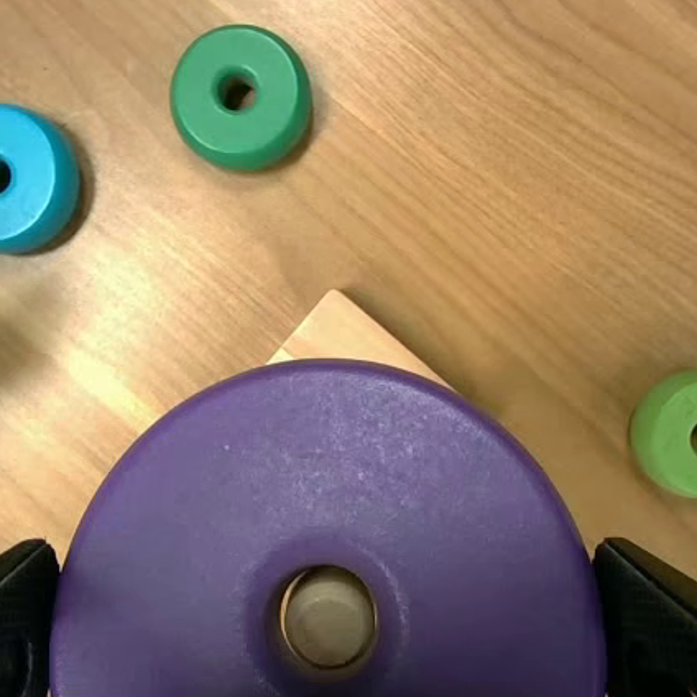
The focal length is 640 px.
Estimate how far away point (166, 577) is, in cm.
8.5
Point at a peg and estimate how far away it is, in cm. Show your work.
Pixel: (327, 618)
Edges: (280, 618), (375, 618)
Size in the image = 375 - 280 = 95 px
Physical size ≈ 1.3 cm
Distance = focal length · physical size / size in the image = 640 · 1.3 / 95 = 8.8 cm
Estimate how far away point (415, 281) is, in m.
0.277
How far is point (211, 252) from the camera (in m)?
0.280
